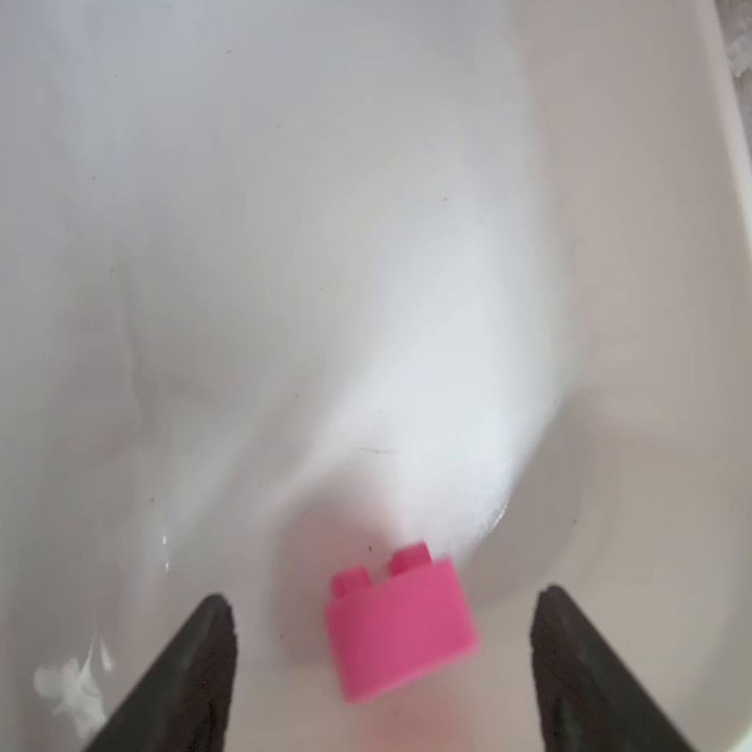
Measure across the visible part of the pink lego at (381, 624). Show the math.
Actual span ≈ 3.3 cm
Endpoints: (331, 644), (462, 594)
Apparent span = sqrt((462 - 331)^2 + (644 - 594)^2) = 140 px
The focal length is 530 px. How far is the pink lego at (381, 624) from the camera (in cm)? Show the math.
Depth = focal length * actual span / apparent span = 530 * 3.3 / 140 = 12.5 cm
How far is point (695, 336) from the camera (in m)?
0.137
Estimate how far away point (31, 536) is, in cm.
9.1
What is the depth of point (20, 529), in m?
0.088
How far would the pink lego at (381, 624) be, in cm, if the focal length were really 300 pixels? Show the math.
Depth = focal length * actual span / apparent span = 300 * 3.3 / 140 = 7.1 cm
